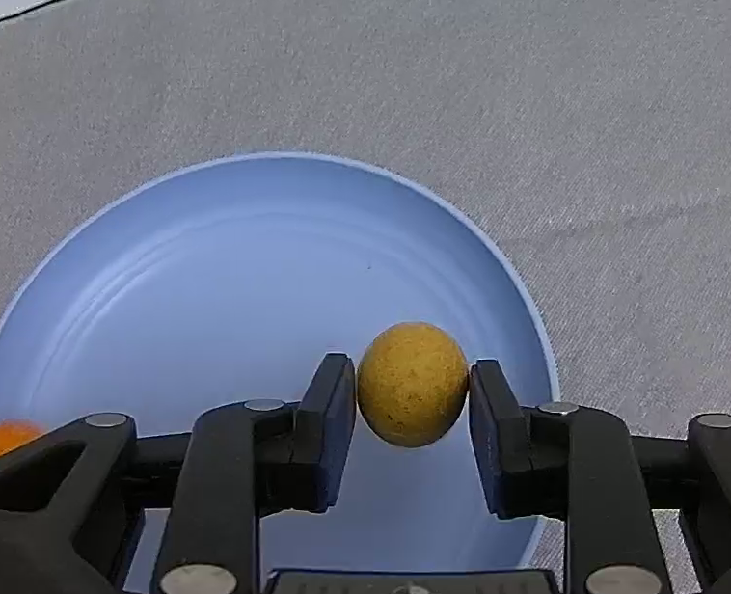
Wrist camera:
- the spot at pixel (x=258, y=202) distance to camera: 0.270 meters
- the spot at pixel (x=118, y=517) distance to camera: 0.084 meters
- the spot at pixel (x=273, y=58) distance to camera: 0.323 meters
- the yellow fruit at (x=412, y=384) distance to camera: 0.139 meters
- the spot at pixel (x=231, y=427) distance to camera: 0.096 meters
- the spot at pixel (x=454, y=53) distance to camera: 0.305 meters
